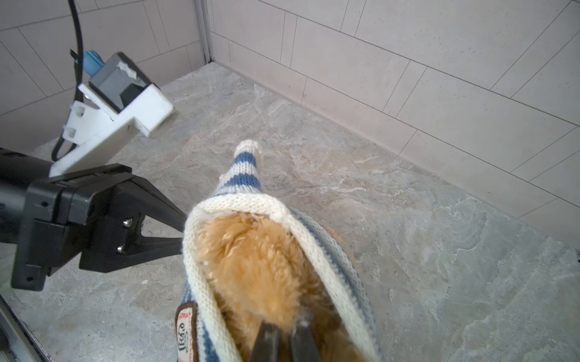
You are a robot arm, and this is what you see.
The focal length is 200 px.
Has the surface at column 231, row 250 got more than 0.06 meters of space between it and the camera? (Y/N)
Y
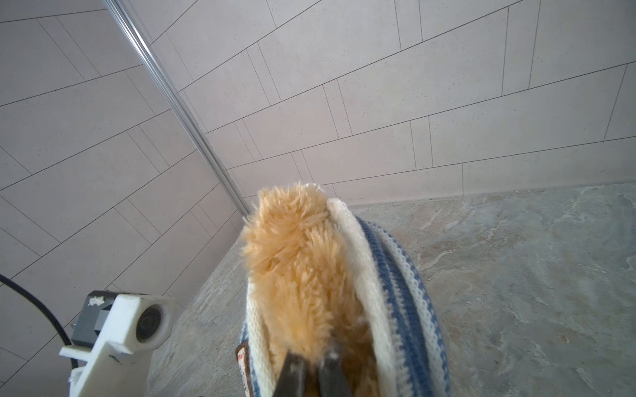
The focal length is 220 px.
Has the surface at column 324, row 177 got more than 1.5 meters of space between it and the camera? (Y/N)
N
